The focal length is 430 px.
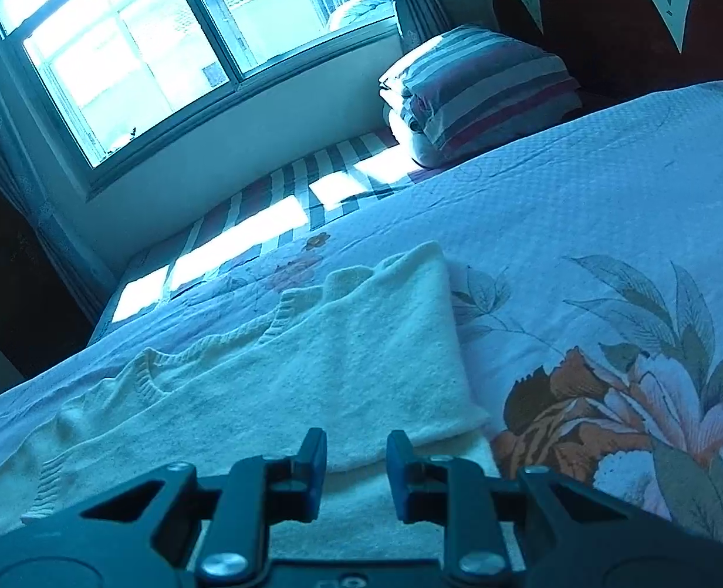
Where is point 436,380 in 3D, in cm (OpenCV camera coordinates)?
(3.9, 4.5, 22.4)

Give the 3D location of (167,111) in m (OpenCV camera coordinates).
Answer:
(-0.873, -0.851, 1.750)

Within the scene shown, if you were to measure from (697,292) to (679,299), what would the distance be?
0.045 feet

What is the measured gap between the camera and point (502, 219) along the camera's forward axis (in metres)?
0.325

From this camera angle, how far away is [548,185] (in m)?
0.335

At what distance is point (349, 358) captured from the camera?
271 mm

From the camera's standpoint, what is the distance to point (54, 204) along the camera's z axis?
5.528 ft

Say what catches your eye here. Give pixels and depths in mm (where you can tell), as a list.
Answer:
- floral bedspread (631, 231): 252 mm
- striped pillow (478, 90): 1071 mm
- window (161, 37)
- cream knit sweater (343, 360): 271 mm
- red scalloped headboard (660, 14)
- striped sunlit ledge (263, 218): 1449 mm

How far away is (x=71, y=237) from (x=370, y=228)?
1890 mm

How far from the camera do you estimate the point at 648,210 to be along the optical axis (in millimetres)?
261

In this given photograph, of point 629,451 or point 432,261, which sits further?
point 432,261

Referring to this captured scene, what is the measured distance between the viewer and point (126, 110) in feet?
5.601

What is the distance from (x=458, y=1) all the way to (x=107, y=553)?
6.472 feet

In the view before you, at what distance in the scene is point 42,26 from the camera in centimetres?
135.0

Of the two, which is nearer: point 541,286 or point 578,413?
point 578,413

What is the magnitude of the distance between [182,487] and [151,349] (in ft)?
1.114

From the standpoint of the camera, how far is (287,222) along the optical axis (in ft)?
4.327

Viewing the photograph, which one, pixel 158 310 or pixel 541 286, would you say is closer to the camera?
pixel 541 286
